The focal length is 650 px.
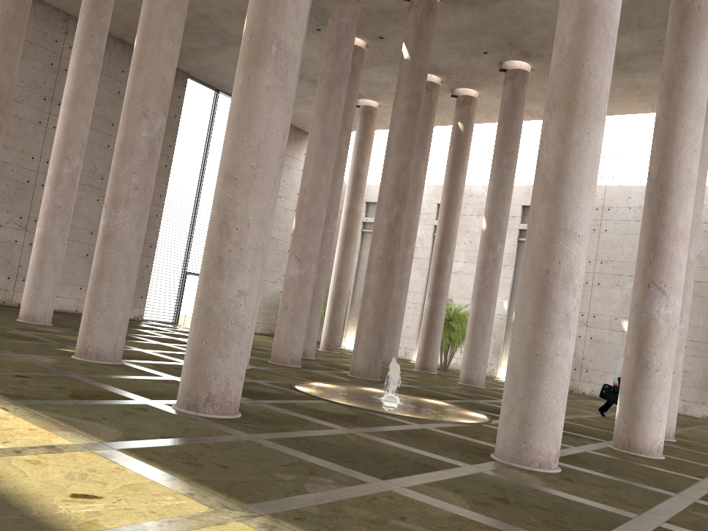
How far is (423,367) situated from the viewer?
76.3 feet

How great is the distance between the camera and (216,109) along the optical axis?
28.7 meters

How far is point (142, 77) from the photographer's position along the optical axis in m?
11.6

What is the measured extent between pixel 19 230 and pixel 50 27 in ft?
23.5

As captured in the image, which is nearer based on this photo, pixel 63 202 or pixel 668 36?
pixel 668 36

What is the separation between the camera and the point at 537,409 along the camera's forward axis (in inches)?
316

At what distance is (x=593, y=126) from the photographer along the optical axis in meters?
8.35

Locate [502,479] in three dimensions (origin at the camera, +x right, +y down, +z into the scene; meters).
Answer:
(1.63, 2.35, 7.11)

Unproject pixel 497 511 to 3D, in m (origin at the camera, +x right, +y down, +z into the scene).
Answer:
(1.27, 2.17, 5.72)

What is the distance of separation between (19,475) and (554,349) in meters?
6.02

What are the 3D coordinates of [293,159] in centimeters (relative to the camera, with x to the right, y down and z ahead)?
(-304, -532, 3268)

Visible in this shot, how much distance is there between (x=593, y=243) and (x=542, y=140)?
1822 cm

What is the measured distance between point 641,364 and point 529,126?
1900 cm

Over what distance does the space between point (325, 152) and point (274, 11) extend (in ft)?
28.8

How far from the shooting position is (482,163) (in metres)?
29.0

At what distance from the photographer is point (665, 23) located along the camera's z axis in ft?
56.6

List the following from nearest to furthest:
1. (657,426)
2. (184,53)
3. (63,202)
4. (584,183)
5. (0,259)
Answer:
1. (584,183)
2. (657,426)
3. (63,202)
4. (0,259)
5. (184,53)

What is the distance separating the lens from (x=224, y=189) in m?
8.22

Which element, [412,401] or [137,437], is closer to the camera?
[137,437]

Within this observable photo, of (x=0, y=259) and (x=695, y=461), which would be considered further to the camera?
(x=0, y=259)

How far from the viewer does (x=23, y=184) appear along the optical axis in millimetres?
22279

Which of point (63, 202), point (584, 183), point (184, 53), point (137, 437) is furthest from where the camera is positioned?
point (184, 53)

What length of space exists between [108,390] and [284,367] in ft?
25.4
